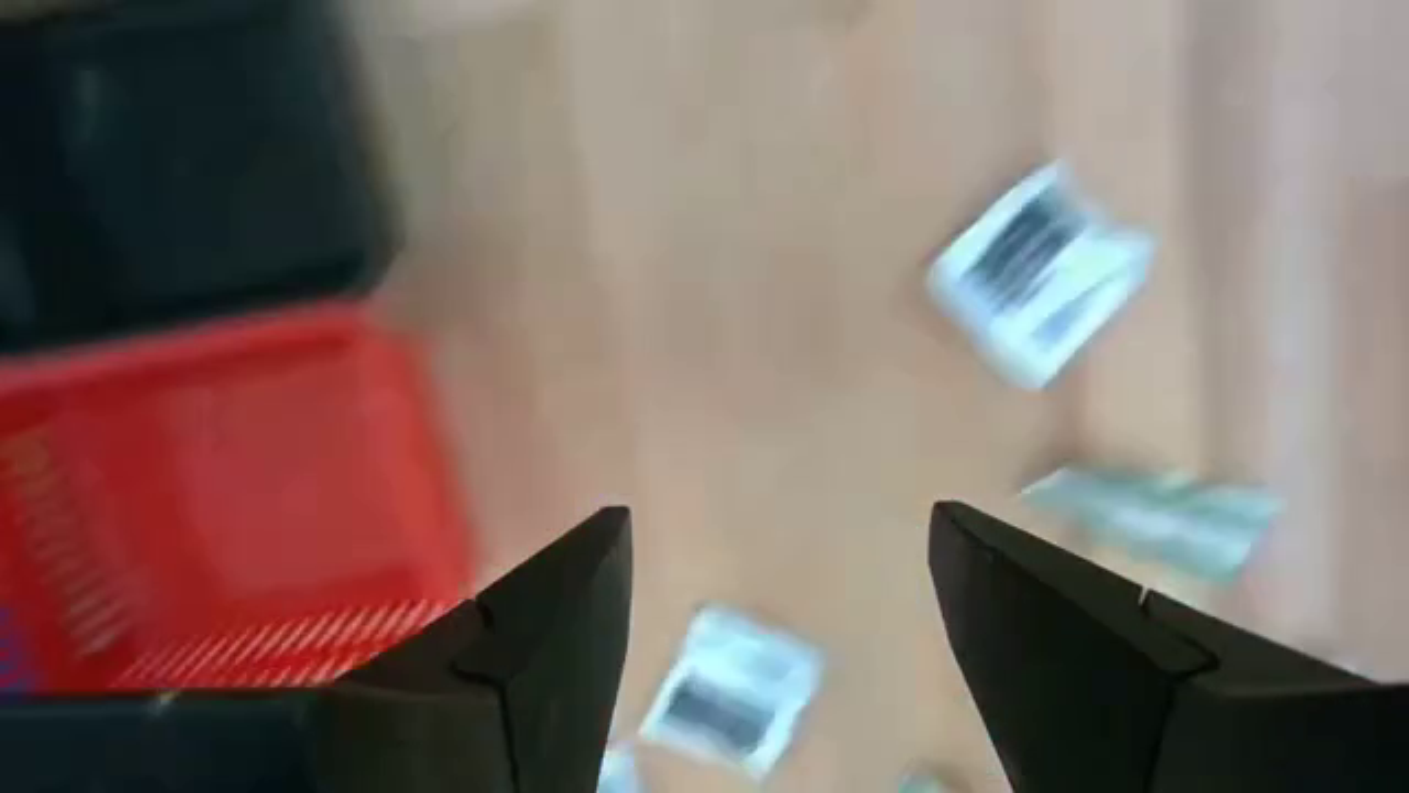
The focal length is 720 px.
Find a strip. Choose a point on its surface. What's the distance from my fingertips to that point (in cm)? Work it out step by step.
Where the fingertips would meet: pixel (776, 528), depth ≈ 11.0 cm
Strip: pixel (1150, 518), depth ≈ 24.1 cm
Ahead = object depth - fingertip depth = 24.1 - 11.0 = 13.1 cm
Right of the fingertips ≈ 14.0 cm
Down from the fingertips ≈ 2.0 cm
Total distance = √(ahead² + right² + down²) = √(13.1² + 14.0² + 2.0²) = 19.3 cm
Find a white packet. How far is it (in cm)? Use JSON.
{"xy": [1035, 272], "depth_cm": 22.3}
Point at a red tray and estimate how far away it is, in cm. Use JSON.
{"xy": [201, 507], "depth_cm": 24.2}
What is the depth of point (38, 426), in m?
0.228
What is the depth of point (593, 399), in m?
0.236
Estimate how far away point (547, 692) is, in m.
0.069
